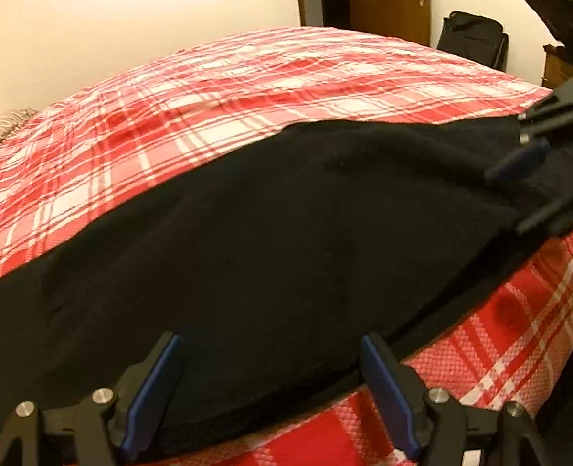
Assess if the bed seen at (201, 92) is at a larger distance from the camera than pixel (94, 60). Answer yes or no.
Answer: no
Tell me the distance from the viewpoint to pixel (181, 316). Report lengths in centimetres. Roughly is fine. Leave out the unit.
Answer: 12
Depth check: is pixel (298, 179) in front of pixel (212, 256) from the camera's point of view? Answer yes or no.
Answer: no
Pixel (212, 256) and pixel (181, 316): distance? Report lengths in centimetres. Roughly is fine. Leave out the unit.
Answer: 3
